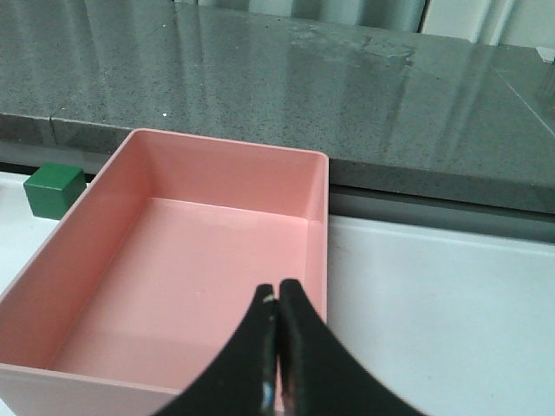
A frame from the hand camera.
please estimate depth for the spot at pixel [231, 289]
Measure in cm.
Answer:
roughly 45.8cm
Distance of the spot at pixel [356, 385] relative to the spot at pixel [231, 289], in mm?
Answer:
roughly 401mm
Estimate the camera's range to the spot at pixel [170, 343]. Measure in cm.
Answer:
roughly 40.0cm
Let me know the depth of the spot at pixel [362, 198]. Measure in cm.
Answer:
roughly 56.7cm
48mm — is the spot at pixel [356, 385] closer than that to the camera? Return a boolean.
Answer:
false
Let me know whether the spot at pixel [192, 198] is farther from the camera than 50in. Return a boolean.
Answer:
false
